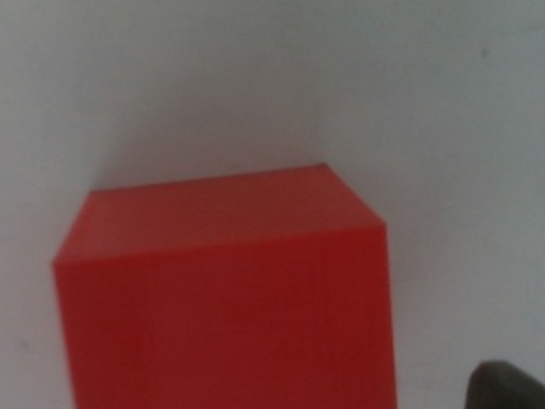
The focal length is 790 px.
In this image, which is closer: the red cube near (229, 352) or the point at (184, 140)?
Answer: red cube near (229, 352)
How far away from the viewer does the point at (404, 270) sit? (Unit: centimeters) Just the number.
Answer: 16.8
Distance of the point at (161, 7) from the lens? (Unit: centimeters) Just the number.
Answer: 15.2
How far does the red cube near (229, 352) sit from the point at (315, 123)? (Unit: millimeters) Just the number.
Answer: 57
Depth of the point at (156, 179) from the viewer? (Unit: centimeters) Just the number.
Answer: 16.0
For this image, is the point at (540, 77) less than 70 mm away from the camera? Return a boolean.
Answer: false
